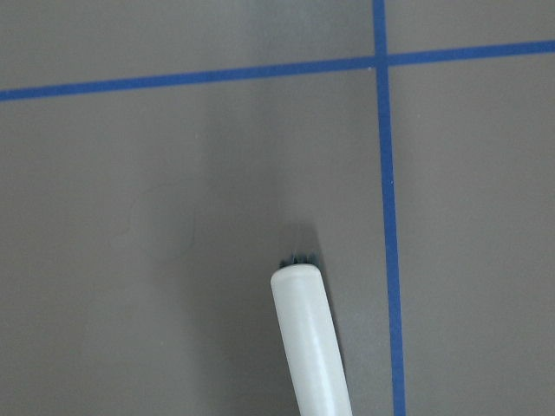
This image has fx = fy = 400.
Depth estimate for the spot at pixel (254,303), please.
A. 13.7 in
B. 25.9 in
A. 13.7 in
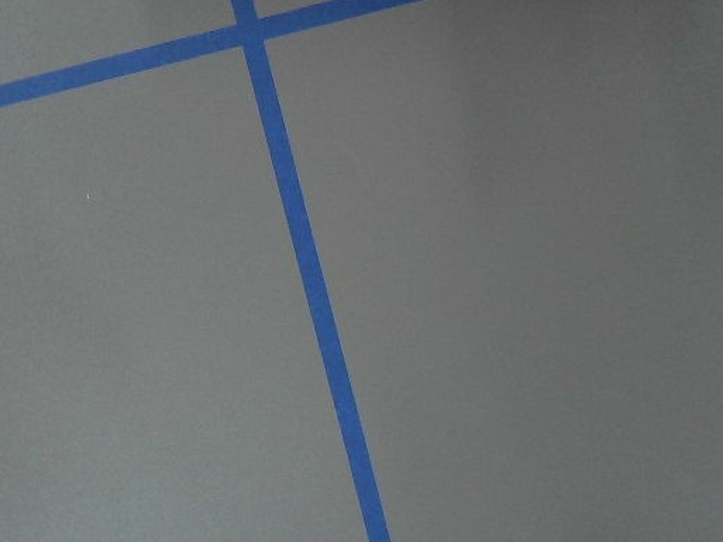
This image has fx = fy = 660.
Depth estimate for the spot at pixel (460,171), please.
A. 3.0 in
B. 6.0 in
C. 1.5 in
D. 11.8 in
D. 11.8 in
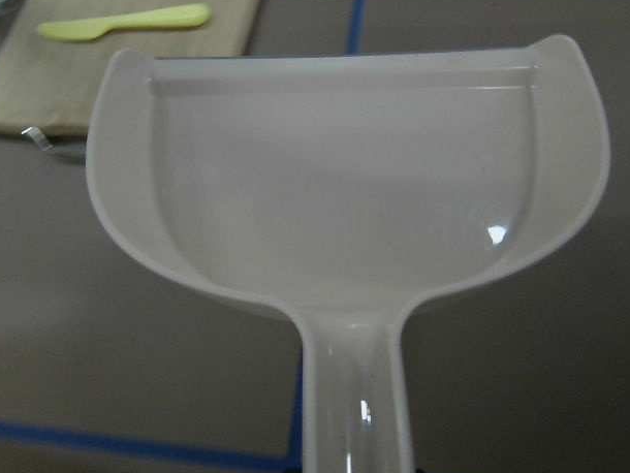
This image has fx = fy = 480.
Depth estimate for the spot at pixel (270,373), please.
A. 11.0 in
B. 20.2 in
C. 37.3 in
A. 11.0 in
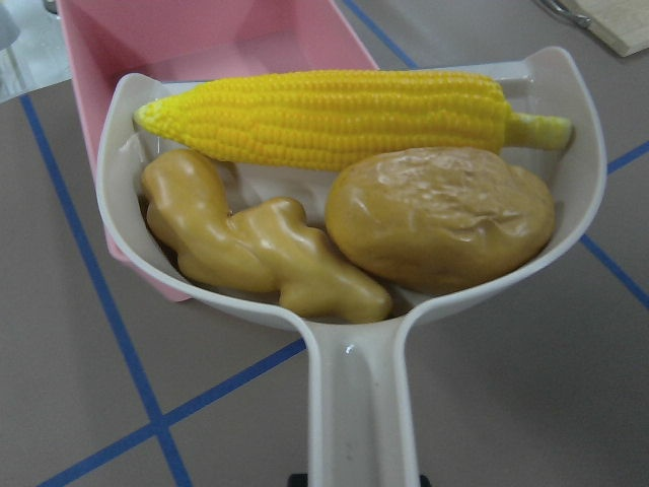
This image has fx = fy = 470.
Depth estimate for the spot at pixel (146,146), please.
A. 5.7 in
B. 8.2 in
B. 8.2 in
